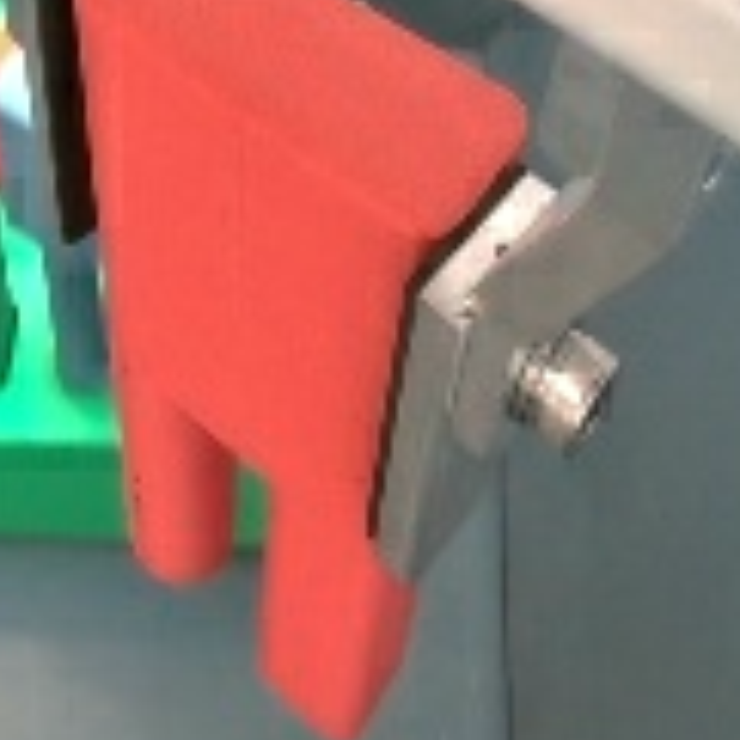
(1) What's the camera depth reading for pixel x=614, y=113? Reply in plain English.
Solution: Measured from the camera, pixel x=614, y=113 is 10 centimeters away.
(2) Which is closer to where the photo was taken from, pixel x=412, y=706 or pixel x=314, y=565? Reply in plain English.
Solution: Of pixel x=314, y=565 and pixel x=412, y=706, the one nearer the lens is pixel x=314, y=565.
(3) What's the distance to pixel x=186, y=418 from the camera position? Reply in plain English.
Solution: In this image, the depth of pixel x=186, y=418 is roughly 16 centimeters.
(4) Measure pixel x=412, y=706 to pixel x=614, y=113, straight line. Reply in plain English.
Solution: As the crow flies, pixel x=412, y=706 to pixel x=614, y=113 is 30 centimeters.
